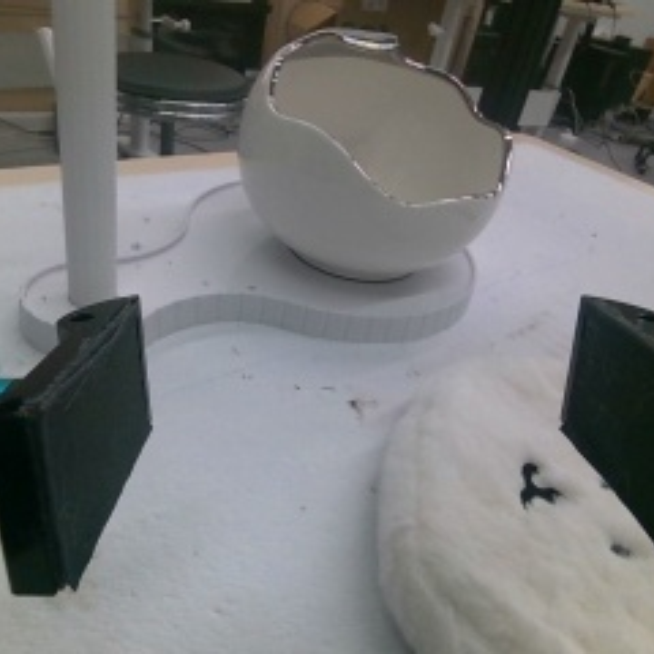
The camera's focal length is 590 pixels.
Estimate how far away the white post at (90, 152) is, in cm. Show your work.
Real span ≈ 1.9 cm
Edge pixels: (61, 152), (115, 152)
Span in the image = 115 - 61 = 54 px
Distance from the camera = focal length * real span / span in the image = 590 * 1.9 / 54 = 20.8 cm
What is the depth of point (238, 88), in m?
1.116
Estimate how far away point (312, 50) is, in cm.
29.4
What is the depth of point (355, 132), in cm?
33.7
